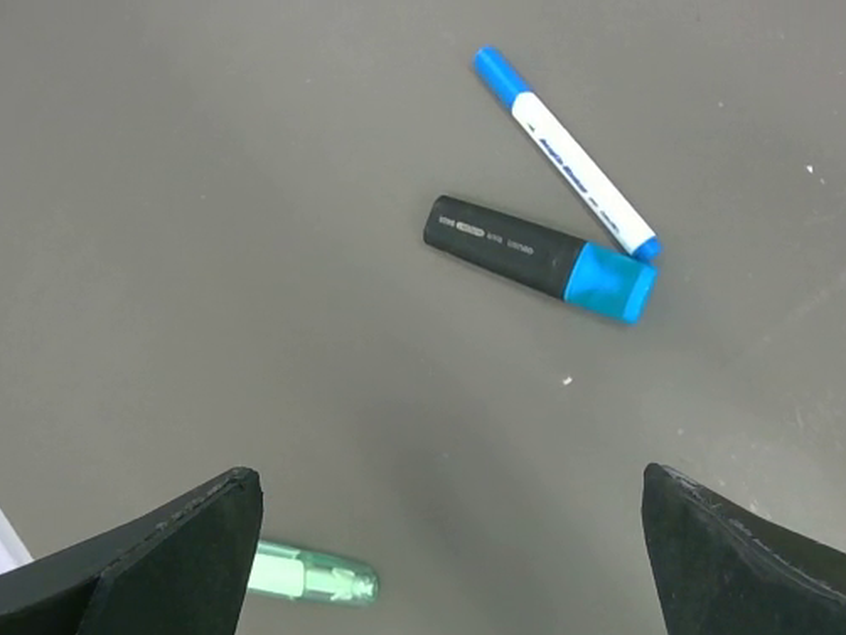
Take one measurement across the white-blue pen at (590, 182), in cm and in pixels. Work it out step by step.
True size: about 12.3 cm
Opposite edges: (479, 51), (653, 257)
Size in pixels = sqrt((653 - 479)^2 + (257 - 51)^2) = 270 px
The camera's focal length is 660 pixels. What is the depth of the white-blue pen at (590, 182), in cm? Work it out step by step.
Depth = focal length * true size / size in pixels = 660 * 12.3 / 270 = 30.1 cm
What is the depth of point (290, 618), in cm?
35.0
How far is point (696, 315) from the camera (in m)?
0.281
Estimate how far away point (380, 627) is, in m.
0.334
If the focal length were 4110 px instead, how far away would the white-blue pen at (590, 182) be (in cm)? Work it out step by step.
Depth = focal length * true size / size in pixels = 4110 * 12.3 / 270 = 187.2 cm
